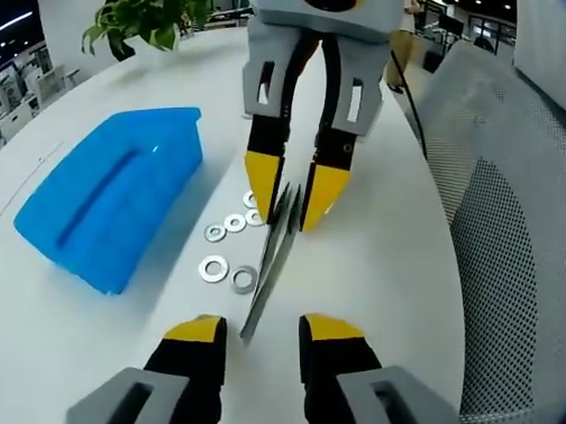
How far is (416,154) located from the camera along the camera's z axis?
0.235 m

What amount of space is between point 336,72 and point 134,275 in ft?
0.602

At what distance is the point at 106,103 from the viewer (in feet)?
1.226

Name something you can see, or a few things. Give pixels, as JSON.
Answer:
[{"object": "potted plant", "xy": [149, 14]}]

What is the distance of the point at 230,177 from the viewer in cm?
20.1

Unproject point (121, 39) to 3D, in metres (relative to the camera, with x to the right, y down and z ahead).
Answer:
(-0.432, -0.484, 0.409)

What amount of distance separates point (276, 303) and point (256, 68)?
13.6 centimetres

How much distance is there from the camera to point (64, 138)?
0.286 metres

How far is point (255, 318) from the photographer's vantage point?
124 millimetres

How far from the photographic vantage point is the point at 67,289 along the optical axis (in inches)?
4.69

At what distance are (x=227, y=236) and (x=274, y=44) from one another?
128 millimetres

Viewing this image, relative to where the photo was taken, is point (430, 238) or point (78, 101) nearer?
point (430, 238)

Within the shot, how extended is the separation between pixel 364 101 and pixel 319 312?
122 mm

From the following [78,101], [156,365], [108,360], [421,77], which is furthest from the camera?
[421,77]

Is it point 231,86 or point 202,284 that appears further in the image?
point 231,86

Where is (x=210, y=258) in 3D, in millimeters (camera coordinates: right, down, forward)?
(-47, 31, 148)

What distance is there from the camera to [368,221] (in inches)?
6.76

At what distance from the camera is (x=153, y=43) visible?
424mm
